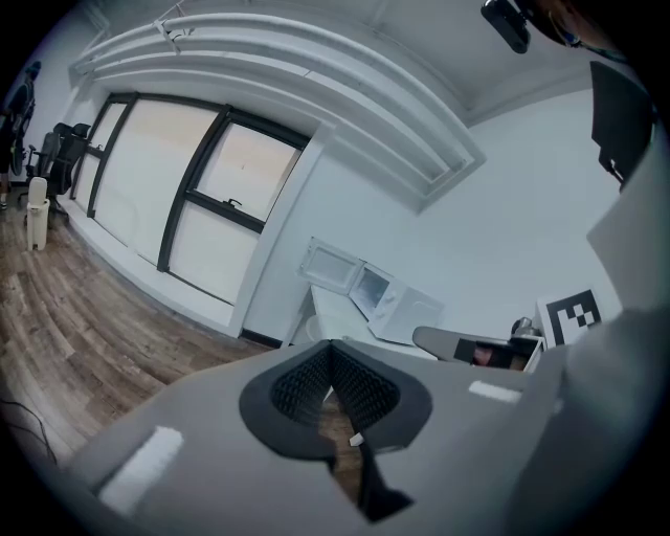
Depth to the table at (x=330, y=312), please. Roughly is fine.
~0.67 meters
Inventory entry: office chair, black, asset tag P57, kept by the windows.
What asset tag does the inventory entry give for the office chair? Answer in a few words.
P57
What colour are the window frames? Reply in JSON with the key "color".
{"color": "black"}
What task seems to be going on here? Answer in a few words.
Unclear; the gripper looks empty, near a table with an open white appliance
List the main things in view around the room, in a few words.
windows, office chair, bin, table, open white appliance, ceiling pipes, person
I'd like to know the distance between point (x=217, y=291) and the table at (x=330, y=312). Roughly is fine.
~1.23 meters
What distance separates point (x=217, y=291) from the camera? Roughly is fine.
~1.28 meters
Please tell me the depth of point (x=455, y=154) as seen from the camera. Roughly is fine.
~0.84 meters
